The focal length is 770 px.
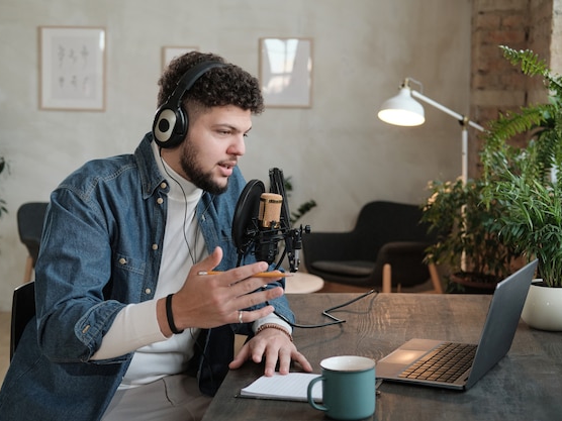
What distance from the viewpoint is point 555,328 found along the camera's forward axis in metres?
1.76

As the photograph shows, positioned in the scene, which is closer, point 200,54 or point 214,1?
point 200,54

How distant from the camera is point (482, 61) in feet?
15.8

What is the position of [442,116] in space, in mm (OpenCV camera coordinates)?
(1112, -648, 5291)

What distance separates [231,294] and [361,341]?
1.63 feet

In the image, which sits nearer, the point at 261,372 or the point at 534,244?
the point at 261,372

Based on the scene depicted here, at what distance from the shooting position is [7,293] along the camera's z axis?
5.54 m

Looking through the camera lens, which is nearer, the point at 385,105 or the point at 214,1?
the point at 385,105

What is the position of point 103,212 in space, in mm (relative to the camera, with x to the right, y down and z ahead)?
(-377, 4, 1636)

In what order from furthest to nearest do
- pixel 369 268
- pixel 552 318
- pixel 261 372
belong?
pixel 369 268 > pixel 552 318 > pixel 261 372

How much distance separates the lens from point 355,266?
4869 millimetres

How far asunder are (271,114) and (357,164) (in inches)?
27.3

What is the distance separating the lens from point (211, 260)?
4.26ft

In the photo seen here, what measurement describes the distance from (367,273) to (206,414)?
3.49 m

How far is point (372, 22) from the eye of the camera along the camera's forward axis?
5282mm

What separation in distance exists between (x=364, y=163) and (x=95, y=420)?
4.00 meters

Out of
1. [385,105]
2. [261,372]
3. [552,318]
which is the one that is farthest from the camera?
[385,105]

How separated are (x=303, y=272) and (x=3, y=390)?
159 inches

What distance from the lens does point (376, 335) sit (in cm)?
173

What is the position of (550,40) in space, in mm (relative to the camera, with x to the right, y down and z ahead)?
(1352, -853, 3848)

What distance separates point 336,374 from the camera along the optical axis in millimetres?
1205

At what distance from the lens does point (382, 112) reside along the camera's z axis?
3839 mm

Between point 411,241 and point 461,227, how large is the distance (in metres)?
1.20
